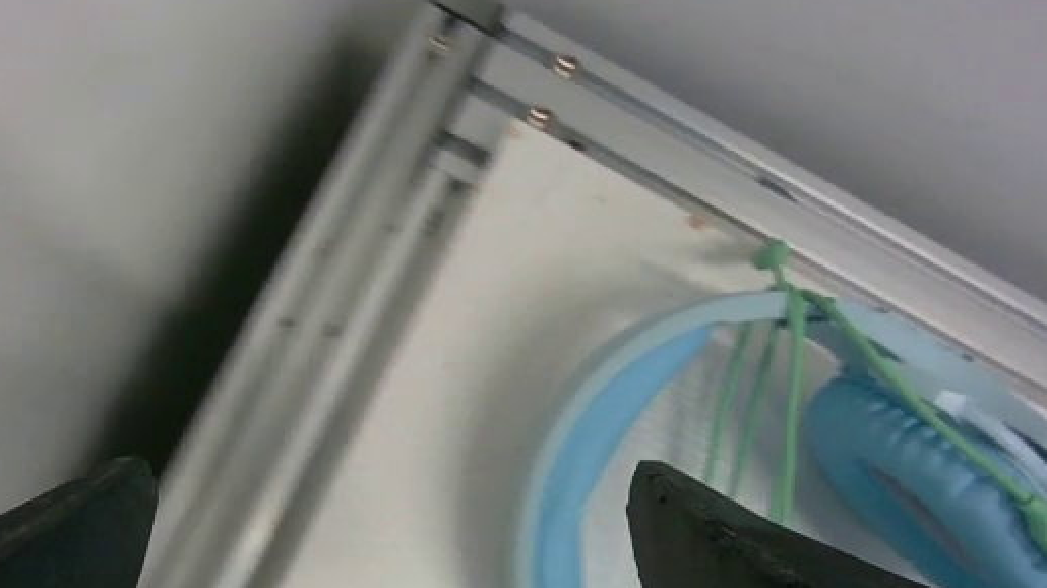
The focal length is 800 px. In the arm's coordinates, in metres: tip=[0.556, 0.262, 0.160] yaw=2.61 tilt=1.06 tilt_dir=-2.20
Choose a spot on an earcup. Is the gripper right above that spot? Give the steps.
Earcup: at (889, 464)
Spot straight below the gripper: (334, 500)
Offset right in the image ~ 0.190 m
Offset up in the image ~ 0.011 m
Image right, in the arm's axes = (cos(yaw), sin(yaw)) = (cos(2.61), sin(2.61)) = (-0.862, 0.507)
Image up, in the arm's axes = (-sin(yaw), cos(yaw)) = (-0.507, -0.862)
Move = offset right * image right + offset up * image up = 0.190 * (-0.862, 0.507) + 0.011 * (-0.507, -0.862) = (-0.169, 0.087) m
Target = tip + move = (0.556, 0.262) + (-0.169, 0.087) = (0.387, 0.349) m
Length of the move = sqrt((-0.169)**2 + 0.087**2) = 0.190 m
Lined up (within 0.02 m)? 0.190 >= 0.02, so no
